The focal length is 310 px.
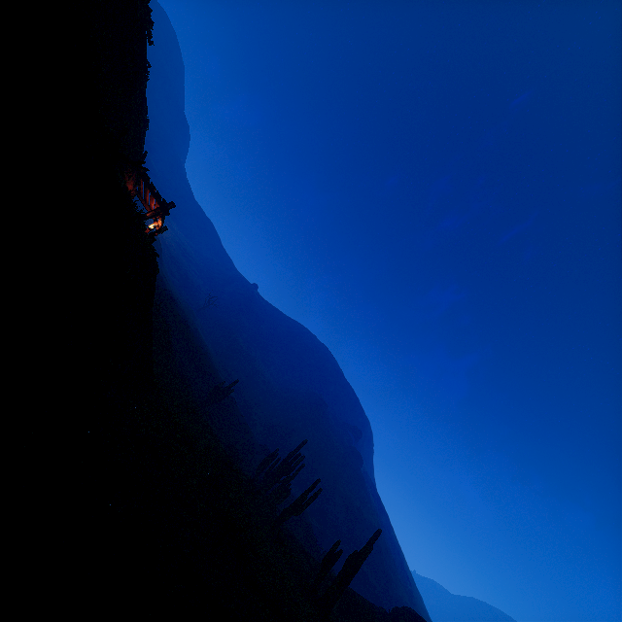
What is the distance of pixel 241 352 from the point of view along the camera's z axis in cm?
7069

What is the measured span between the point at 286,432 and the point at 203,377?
28478mm

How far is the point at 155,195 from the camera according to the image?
46.1ft

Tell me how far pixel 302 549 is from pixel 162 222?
22371 mm

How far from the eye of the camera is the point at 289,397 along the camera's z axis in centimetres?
7244

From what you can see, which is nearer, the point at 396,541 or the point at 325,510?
the point at 325,510

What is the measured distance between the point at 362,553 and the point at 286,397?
6037 cm

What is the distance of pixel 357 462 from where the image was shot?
7056cm

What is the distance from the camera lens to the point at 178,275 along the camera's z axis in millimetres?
75250

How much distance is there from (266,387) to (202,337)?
19.3 m

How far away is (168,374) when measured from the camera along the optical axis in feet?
74.6

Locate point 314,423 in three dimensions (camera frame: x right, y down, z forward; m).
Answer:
(0.74, 24.39, 67.56)

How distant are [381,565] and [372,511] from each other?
37.6 feet

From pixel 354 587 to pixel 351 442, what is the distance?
120 ft

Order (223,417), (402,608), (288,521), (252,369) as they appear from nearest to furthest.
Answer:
1. (402,608)
2. (288,521)
3. (223,417)
4. (252,369)

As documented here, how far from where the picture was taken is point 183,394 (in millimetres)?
22125

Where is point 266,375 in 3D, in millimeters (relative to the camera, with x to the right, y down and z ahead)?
(-10700, 15638, 75250)

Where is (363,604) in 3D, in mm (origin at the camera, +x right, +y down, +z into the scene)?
(3169, 17592, 18609)

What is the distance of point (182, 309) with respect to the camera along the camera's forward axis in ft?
167

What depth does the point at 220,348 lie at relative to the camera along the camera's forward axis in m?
66.1

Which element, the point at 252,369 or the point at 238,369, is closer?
the point at 238,369

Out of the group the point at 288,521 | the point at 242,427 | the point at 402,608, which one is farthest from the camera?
the point at 242,427

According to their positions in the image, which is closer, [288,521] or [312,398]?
[288,521]
